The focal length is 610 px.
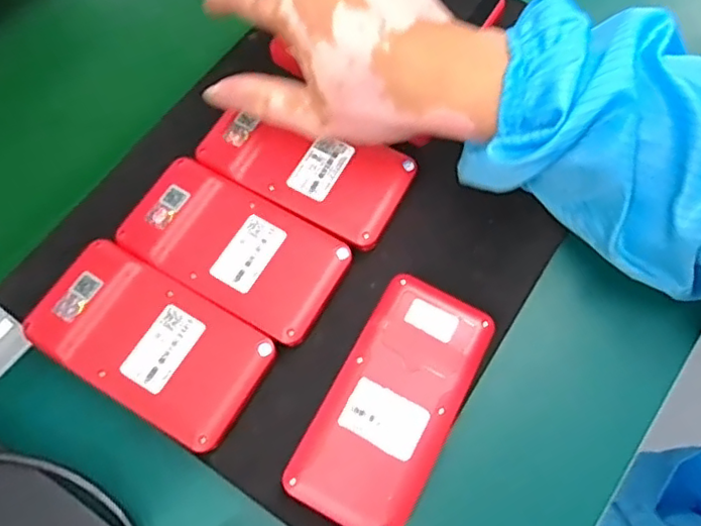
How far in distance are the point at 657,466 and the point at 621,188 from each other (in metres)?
0.305

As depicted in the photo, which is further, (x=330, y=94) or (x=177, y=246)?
(x=177, y=246)

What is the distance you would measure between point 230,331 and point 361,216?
92 mm

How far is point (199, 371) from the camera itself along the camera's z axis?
0.331 metres

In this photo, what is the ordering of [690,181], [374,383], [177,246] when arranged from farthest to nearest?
[177,246] → [374,383] → [690,181]

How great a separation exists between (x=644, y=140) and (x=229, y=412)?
25.0cm

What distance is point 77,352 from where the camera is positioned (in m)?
0.339

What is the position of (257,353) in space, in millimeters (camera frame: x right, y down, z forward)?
(-46, 45, 331)

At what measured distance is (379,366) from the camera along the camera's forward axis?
32.0 centimetres

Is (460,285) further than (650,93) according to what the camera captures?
Yes

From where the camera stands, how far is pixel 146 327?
0.341 m

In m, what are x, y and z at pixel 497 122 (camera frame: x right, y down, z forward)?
(0.073, -0.070, 0.290)

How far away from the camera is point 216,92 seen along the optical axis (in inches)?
13.25

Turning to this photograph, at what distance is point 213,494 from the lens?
0.364 m

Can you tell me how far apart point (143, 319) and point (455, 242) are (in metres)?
0.172

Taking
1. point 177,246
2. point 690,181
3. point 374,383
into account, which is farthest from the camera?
point 177,246

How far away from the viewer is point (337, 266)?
342 mm

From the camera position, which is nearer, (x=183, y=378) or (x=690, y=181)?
(x=690, y=181)

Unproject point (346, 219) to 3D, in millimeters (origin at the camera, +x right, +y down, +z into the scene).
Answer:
(-1, -26, 350)

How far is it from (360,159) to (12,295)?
206mm

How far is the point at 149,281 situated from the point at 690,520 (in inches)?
15.13

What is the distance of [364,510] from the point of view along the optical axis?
0.304 metres

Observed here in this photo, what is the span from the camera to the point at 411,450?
0.310 meters
